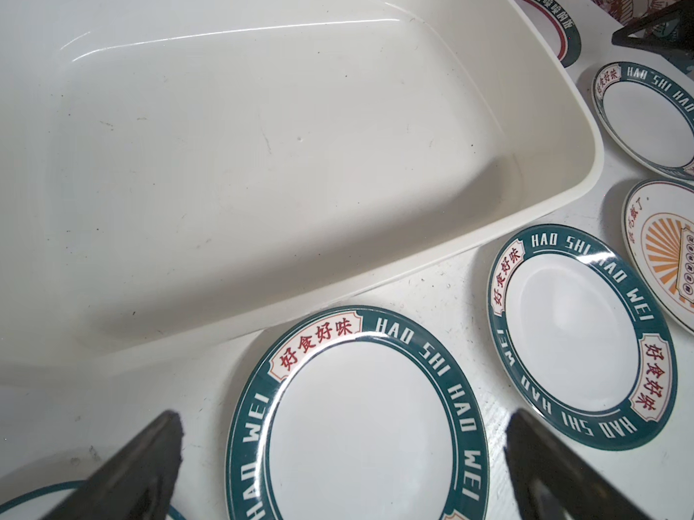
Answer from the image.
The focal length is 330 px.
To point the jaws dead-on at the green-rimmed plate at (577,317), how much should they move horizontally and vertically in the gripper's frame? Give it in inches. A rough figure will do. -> right: 9 in, then down: 5 in
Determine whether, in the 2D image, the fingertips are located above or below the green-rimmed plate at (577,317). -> below
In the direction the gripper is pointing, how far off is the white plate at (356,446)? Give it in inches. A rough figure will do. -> 3 in
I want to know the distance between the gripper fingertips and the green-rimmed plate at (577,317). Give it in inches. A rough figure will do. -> 12 in
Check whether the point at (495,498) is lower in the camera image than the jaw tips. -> yes
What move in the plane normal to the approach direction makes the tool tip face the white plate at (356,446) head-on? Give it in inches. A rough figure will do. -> right: 0 in, then down: 6 in
